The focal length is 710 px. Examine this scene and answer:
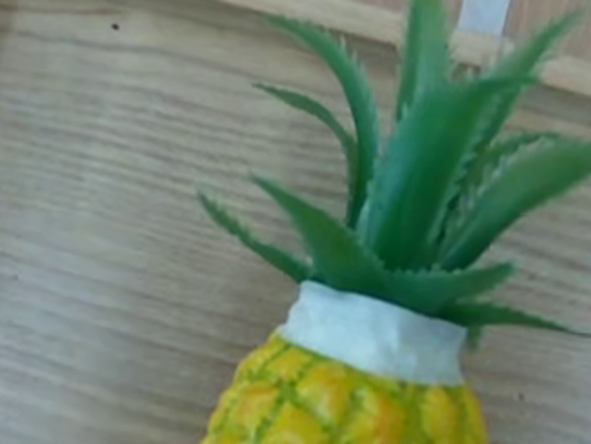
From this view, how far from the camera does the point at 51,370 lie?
17.1cm

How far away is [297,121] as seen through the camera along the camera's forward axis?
0.178 meters

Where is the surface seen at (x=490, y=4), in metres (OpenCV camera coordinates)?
(0.052, -0.057, 0.189)

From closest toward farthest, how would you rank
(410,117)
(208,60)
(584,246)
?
(410,117) < (584,246) < (208,60)

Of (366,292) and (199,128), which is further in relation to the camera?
(199,128)

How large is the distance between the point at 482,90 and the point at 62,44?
0.393ft

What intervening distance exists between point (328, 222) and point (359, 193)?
2.2cm

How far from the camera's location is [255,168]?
0.177 meters

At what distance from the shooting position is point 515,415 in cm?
15.7

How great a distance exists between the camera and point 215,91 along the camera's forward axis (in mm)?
182

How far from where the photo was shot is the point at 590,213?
165 mm

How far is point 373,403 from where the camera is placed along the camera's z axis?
11.1 centimetres

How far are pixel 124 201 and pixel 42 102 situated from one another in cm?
3.3

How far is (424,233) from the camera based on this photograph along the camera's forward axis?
11.6 centimetres

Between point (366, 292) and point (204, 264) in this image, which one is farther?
point (204, 264)

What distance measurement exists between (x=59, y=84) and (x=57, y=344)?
6.5cm

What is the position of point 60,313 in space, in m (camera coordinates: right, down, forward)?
(-0.056, 0.022, 0.174)

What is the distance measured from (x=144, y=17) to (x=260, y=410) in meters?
0.114

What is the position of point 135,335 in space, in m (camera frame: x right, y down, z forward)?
(-0.038, 0.027, 0.171)

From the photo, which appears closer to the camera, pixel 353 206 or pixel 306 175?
pixel 353 206

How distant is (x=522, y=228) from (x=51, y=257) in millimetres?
114

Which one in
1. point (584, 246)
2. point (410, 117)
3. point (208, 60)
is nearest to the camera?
point (410, 117)

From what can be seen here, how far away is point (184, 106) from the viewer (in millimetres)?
182
